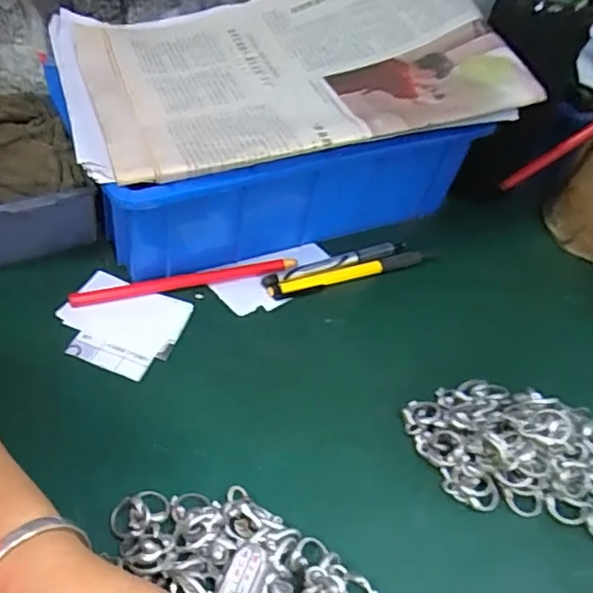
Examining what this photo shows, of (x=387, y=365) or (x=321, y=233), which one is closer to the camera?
(x=387, y=365)

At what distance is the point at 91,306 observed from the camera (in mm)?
389

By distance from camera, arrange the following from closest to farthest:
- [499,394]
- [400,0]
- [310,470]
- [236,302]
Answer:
1. [310,470]
2. [499,394]
3. [236,302]
4. [400,0]

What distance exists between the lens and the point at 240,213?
40.8 cm

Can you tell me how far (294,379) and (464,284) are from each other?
164 mm

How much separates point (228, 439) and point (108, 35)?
1.204 ft

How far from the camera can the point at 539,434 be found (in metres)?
0.34

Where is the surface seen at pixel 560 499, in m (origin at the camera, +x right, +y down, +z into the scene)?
(0.138, 0.112, 0.340)

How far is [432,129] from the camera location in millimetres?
414

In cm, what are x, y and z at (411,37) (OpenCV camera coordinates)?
(7.4, -17.8, 44.9)

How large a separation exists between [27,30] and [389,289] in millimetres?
2565

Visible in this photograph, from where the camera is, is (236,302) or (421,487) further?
(236,302)

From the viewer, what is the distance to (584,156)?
1.608 feet

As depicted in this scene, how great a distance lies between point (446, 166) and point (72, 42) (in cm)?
31.3

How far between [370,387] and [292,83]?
0.22 meters

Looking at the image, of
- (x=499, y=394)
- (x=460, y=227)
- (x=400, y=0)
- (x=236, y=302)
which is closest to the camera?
(x=499, y=394)

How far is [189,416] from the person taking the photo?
1.107ft

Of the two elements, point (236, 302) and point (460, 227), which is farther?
point (460, 227)

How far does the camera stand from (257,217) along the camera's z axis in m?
0.42

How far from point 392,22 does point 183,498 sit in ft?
1.18

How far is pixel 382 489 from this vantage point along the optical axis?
1.095ft

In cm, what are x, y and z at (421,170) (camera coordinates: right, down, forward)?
(8.5, -8.8, 45.8)

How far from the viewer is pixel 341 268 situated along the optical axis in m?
0.45
